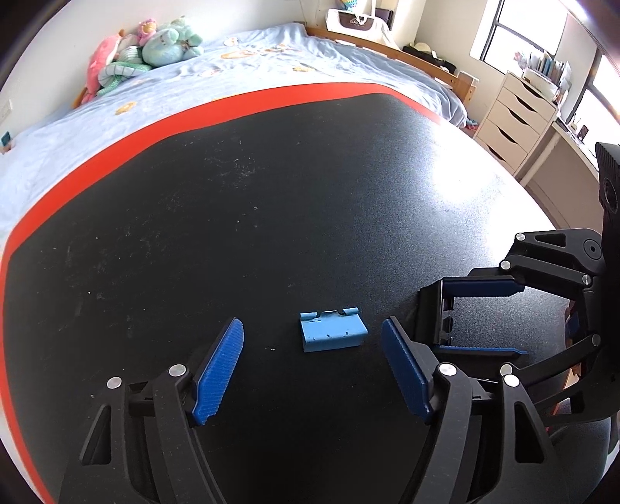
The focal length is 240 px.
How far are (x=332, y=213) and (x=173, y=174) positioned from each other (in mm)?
145

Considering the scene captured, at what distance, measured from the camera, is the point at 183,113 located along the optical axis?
23.6 centimetres

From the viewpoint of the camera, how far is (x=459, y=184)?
0.212m

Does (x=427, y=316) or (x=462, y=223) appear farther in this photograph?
(x=462, y=223)

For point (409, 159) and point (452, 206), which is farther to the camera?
point (409, 159)

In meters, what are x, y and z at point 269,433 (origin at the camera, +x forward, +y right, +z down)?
(0.096, -0.022, 0.086)

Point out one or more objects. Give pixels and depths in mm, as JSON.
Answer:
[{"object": "black table", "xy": [271, 202], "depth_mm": 167}, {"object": "light-blue sheet", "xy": [271, 66], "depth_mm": 540}]

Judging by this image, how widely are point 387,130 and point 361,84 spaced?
0.185m

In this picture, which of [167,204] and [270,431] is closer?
[270,431]

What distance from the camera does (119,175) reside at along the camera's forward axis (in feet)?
0.560

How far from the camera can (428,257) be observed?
159mm

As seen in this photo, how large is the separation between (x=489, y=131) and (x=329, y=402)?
1562 mm

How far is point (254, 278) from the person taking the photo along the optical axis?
5.39 inches

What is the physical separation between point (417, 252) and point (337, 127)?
16.7 centimetres

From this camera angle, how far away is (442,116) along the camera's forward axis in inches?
22.19

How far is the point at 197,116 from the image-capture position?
231 mm

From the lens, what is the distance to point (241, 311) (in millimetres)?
127

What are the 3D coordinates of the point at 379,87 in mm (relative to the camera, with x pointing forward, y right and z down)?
(343, 124, -327)
